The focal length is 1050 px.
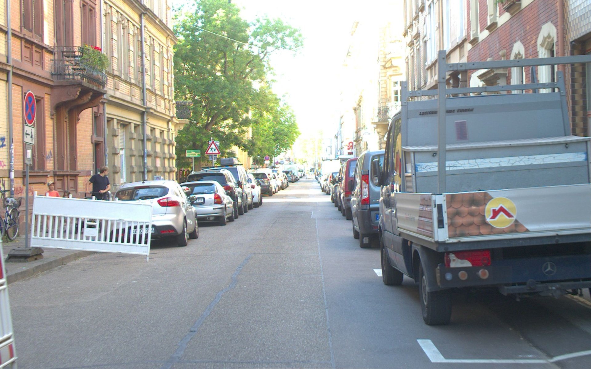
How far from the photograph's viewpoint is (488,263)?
29.9 ft

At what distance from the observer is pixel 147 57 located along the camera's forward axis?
4394 cm

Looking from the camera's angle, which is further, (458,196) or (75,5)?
(75,5)

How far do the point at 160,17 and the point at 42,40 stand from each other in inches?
768

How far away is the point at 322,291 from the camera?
1290 centimetres

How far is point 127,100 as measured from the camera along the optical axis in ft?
126

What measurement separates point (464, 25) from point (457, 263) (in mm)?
27208

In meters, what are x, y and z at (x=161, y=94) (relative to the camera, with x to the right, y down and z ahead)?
(-5.73, -3.70, 45.65)

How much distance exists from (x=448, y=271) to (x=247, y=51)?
2264 inches

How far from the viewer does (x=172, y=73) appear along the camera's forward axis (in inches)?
1984

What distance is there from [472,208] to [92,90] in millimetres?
22893

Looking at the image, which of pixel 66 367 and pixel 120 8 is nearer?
pixel 66 367

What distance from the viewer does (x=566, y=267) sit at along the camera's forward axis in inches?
364

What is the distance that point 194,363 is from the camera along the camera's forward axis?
820 centimetres

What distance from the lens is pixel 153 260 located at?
60.6ft

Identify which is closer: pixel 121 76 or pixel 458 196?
pixel 458 196

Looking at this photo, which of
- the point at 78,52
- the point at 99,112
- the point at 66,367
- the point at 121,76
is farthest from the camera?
the point at 121,76

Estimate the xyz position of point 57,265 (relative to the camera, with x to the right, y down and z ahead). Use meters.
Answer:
(-4.09, 1.46, 18.26)

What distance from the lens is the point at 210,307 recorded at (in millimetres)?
11508

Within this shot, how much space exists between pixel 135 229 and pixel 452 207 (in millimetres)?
10674

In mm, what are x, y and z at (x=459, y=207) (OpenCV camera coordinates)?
(1405, 222, 8931)

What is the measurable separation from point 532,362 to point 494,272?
108 centimetres

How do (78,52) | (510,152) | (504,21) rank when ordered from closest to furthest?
(510,152) → (504,21) → (78,52)
